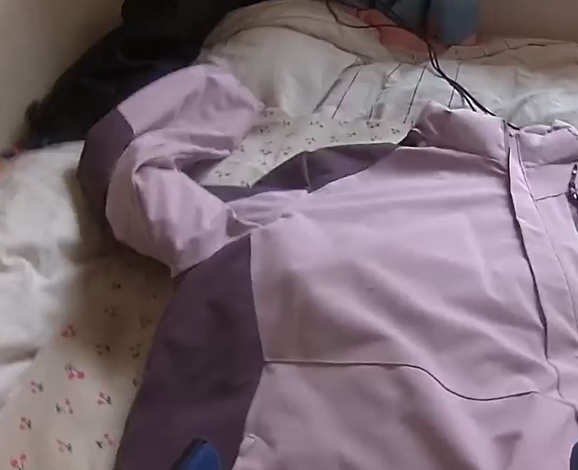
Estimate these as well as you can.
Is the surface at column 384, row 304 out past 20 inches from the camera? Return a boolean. false
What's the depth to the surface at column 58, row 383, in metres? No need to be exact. 0.29 metres or so.
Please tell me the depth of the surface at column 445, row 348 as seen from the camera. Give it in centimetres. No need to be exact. Looks like 23 centimetres.
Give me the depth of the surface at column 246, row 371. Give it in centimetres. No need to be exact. It's about 25 centimetres away.
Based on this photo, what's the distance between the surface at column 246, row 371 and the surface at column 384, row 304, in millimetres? I get 96 millimetres.
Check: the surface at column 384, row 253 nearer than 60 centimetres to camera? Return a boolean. true
